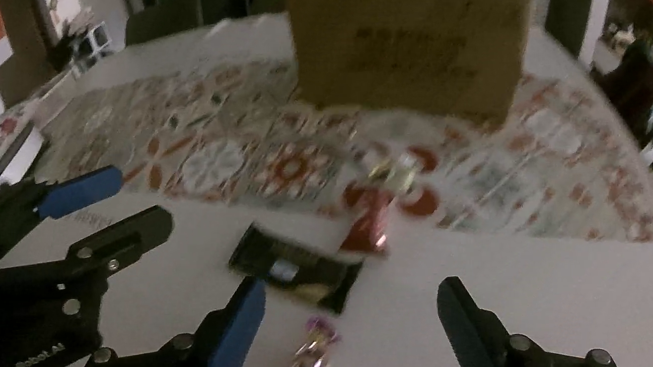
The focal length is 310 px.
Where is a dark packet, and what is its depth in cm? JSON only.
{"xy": [320, 279], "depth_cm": 18.9}
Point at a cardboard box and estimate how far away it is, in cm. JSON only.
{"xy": [422, 35], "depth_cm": 24.3}
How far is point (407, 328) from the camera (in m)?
0.173
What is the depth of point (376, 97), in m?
0.311
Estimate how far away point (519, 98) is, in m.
0.327
